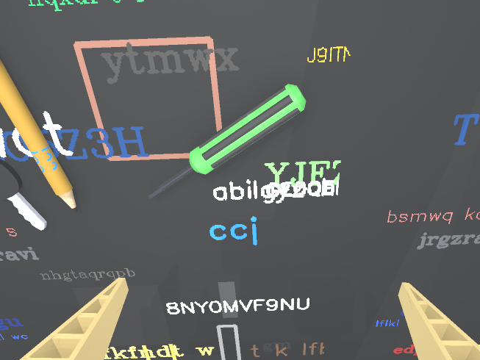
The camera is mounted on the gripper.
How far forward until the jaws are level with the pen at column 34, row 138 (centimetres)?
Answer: The pen at column 34, row 138 is 7.4 centimetres ahead.
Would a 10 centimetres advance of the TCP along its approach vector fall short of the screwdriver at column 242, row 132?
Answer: no
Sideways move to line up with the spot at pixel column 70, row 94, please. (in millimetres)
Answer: From here, 101 millimetres to the left.
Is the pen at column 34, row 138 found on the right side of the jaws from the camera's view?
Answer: no
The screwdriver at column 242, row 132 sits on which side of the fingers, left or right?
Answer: Left for the screwdriver at column 242, row 132.
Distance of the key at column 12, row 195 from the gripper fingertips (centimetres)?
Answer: Around 16.8 centimetres, I'd say.
